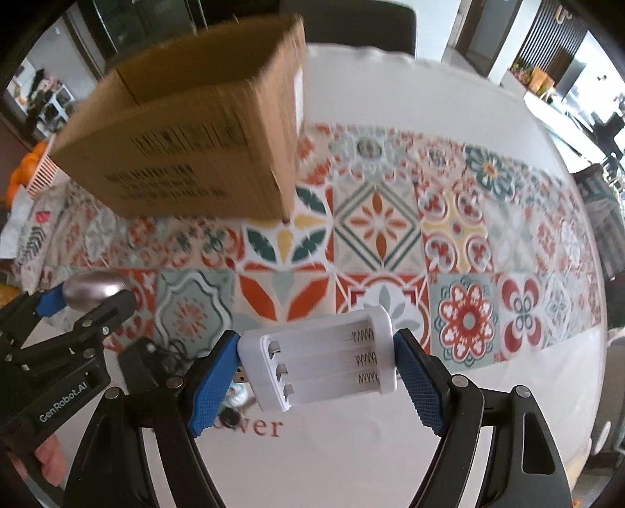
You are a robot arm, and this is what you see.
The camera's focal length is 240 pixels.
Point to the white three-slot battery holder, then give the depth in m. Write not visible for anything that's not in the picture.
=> [318, 369], 0.11m
